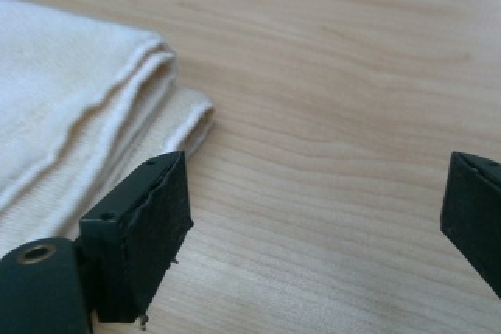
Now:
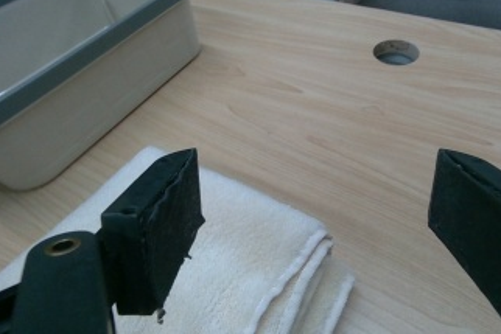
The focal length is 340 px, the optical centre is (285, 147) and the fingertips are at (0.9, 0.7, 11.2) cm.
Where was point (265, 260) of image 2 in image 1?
[86, 75]
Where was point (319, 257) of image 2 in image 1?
[152, 64]
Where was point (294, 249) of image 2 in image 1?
[123, 57]
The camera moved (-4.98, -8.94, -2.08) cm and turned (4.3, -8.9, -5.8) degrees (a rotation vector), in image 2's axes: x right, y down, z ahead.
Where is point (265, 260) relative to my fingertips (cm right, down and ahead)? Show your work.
In image 1: (86, 75)
Lens distortion: small
Corrected for the turn = (86, 75) rotated by (-4.3, 8.9, 5.8) degrees = (160, 90)
Parallax in y = 90 − 260 = -170 px
Pixels from centre = 90 − 147 = -57 px
Depth = (focal length × move down − pixels from centre × move ahead) / parallax = (340 × (-8.94) − (-57) × (-2.08)) / (-170) = (-3039.6 − 118.56) / (-170) = -3158.16 / (-170) = 18.6 cm
Right of the camera = (x − centre x) × depth / focal length = (265 − 285) × 18.6 / 340 = -1.1 cm
Down from the camera = (y − centre y) × depth / focal length = (260 − 147) × 18.6 / 340 = 6.2 cm
Offset = (right, down, depth) − fingertips = (-1.1, 6.2, 18.6) − (0.9, 0.7, 11.2) = (-2.0, 5.5, 7.4) cm
Would closing now pinch that exact spot? no
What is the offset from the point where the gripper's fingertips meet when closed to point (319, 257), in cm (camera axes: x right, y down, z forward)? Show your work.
In image 1: (152, 64)
Lens distortion: small
Corrected for the turn = (152, 64) rotated by (-4.3, 8.9, 5.8) degrees = (218, 84)
Parallax in y = 84 − 257 = -173 px
Pixels from centre = 84 − 147 = -63 px
Depth = (focal length × move down − pixels from centre × move ahead) / parallax = (340 × (-8.94) − (-63) × (-2.08)) / (-173) = (-3039.6 − 131.04) / (-173) = -3170.64 / (-173) = 18.3 cm
Right of the camera = (x − centre x) × depth / focal length = (319 − 285) × 18.3 / 340 = 1.8 cm
Down from the camera = (y − centre y) × depth / focal length = (257 − 147) × 18.3 / 340 = 5.9 cm
Offset = (right, down, depth) − fingertips = (1.8, 5.9, 18.3) − (0.9, 0.7, 11.2) = (0.9, 5.2, 7.1) cm
Would closing now pinch that exact spot? no
